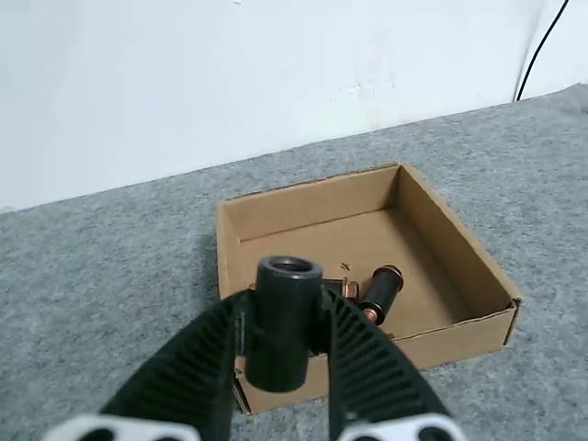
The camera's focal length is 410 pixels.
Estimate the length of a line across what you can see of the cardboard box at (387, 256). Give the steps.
Physical size ≈ 20.3 cm
Opposite edges: (229, 200), (518, 304)
Size in pixels = √((518 - 229)² + (304 - 200)²) = 307 px
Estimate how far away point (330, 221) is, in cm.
34.4
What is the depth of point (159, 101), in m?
0.408
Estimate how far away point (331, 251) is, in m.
0.315
